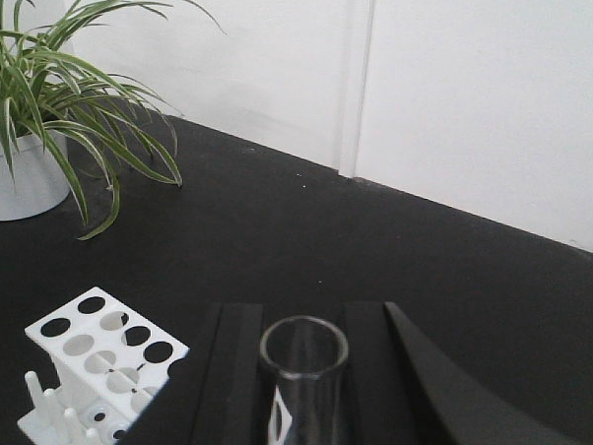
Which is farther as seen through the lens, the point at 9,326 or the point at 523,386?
the point at 9,326

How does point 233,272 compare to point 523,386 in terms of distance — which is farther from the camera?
point 233,272

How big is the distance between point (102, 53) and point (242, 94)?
1.267ft

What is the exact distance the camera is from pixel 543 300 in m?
0.603

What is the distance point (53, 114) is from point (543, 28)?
0.639 metres

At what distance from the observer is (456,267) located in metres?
0.651

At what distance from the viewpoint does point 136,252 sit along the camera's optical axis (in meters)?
0.648

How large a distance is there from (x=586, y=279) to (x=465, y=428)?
26.50 inches

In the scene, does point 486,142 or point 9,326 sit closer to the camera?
point 9,326

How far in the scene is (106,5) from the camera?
2.138 ft

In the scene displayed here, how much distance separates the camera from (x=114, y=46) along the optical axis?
1036 millimetres

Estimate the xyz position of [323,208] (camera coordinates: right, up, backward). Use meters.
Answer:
(0.042, 0.023, -0.758)

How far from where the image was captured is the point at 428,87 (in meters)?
0.705

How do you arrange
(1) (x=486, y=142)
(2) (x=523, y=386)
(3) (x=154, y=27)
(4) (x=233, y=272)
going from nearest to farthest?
(2) (x=523, y=386)
(4) (x=233, y=272)
(1) (x=486, y=142)
(3) (x=154, y=27)

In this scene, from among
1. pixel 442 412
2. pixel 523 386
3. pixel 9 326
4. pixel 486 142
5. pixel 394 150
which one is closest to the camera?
pixel 442 412

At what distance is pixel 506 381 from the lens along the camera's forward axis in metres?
0.502

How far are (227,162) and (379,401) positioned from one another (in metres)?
0.804

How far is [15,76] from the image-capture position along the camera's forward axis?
0.559m

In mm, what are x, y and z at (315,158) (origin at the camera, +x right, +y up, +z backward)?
(35, 118, -879)

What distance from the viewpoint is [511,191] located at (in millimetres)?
711

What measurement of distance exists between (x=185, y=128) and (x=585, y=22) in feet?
2.311

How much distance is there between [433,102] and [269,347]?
0.677 meters

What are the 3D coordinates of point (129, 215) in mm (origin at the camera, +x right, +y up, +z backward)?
(-245, 11, -719)
